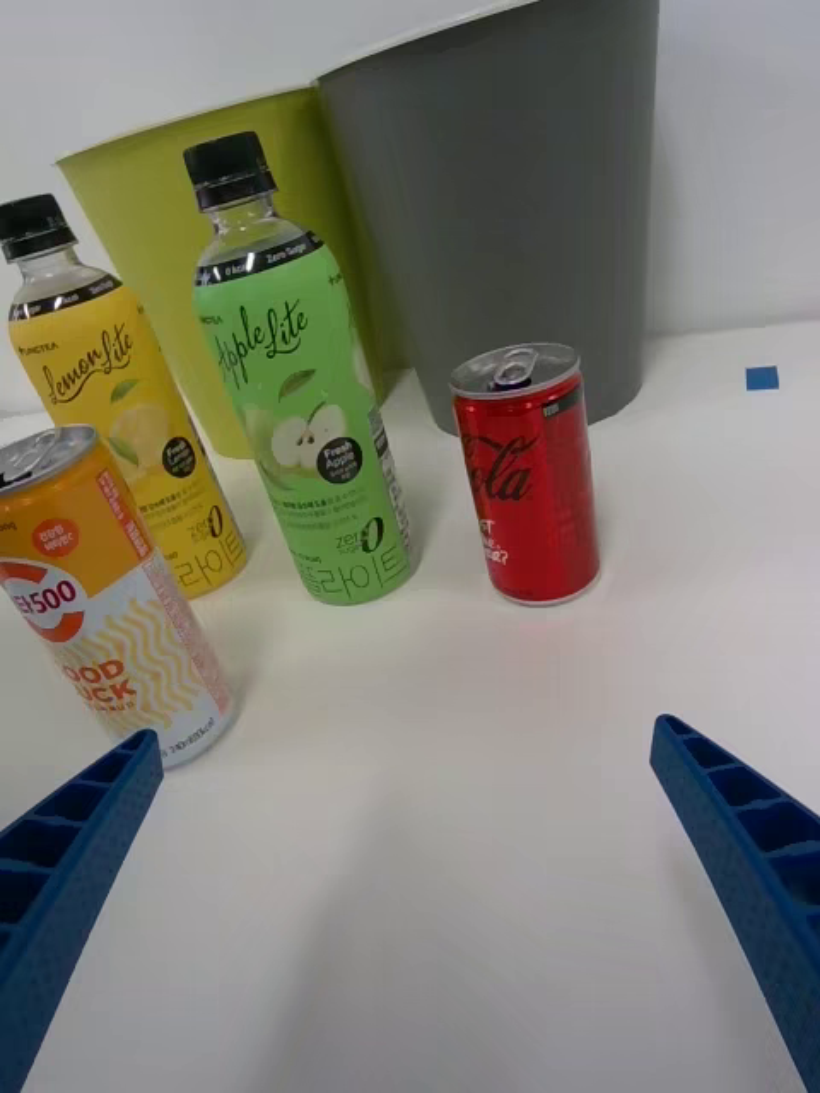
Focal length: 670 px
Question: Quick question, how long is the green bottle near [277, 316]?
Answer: 203 mm.

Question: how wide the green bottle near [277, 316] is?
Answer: 59 mm.

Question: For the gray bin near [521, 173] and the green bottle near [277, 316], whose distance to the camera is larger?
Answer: The gray bin.

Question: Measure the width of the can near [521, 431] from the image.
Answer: 50 mm.

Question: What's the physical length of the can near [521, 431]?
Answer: 112 mm.

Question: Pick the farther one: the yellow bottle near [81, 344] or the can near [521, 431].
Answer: The yellow bottle.

